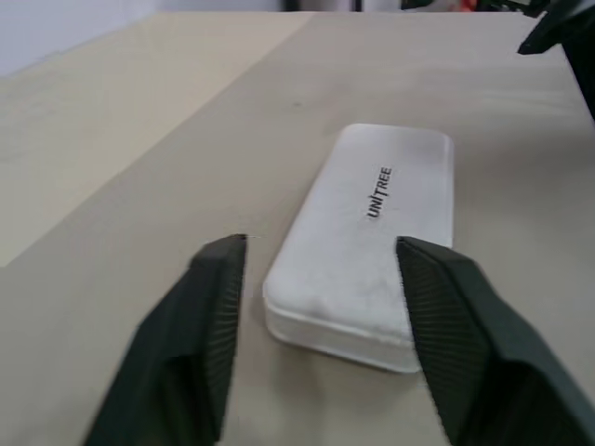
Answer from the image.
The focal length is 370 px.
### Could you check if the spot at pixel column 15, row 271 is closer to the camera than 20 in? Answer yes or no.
Yes

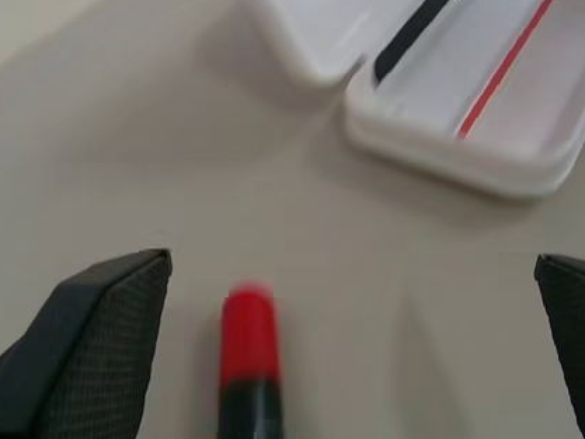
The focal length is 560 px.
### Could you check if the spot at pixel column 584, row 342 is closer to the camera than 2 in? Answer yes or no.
No

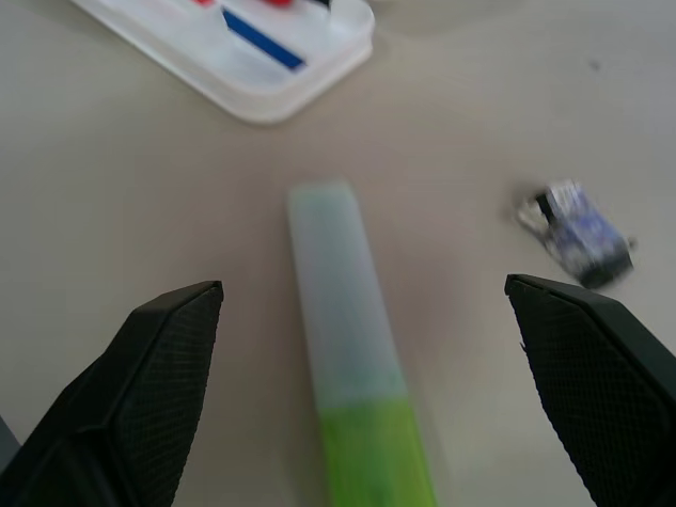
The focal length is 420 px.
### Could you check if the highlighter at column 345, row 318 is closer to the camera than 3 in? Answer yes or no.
No

